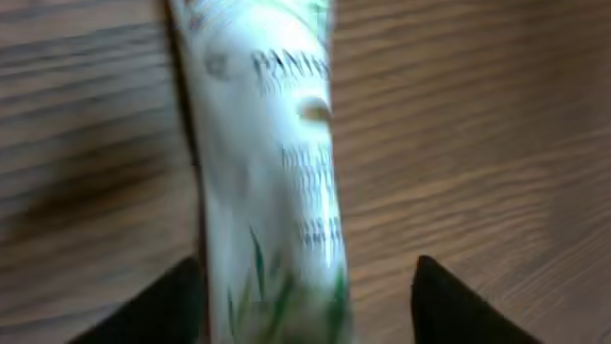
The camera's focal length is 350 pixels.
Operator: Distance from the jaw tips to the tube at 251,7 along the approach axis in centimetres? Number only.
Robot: 5.4
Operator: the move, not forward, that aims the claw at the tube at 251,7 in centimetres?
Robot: left by 1.6 / up by 6.6
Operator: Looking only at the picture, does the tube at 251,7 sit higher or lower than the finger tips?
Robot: higher
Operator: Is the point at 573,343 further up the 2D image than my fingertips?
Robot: no
